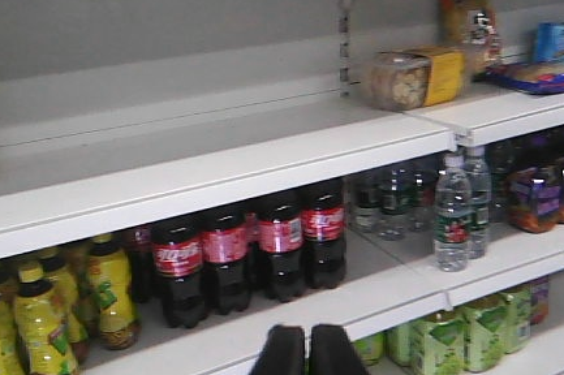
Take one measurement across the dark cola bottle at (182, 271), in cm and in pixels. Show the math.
Real size ≈ 6.8 cm
Edges: (158, 275), (201, 269)
Apparent size = √((201 - 158)² + (275 - 269)²) = 43 px
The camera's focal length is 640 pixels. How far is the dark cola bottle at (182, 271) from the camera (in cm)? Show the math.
Depth = focal length × real size / apparent size = 640 × 6.8 / 43 = 101.2 cm
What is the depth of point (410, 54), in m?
1.182
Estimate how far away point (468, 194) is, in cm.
115.3
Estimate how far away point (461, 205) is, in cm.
115.9
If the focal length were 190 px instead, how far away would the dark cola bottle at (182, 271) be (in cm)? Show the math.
Depth = focal length × real size / apparent size = 190 × 6.8 / 43 = 30.0 cm
